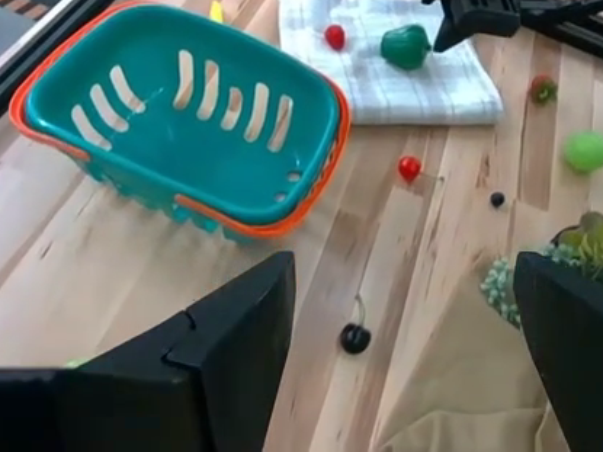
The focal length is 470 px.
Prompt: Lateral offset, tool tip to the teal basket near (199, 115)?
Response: left by 187 mm

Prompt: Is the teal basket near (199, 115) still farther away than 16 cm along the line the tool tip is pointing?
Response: yes

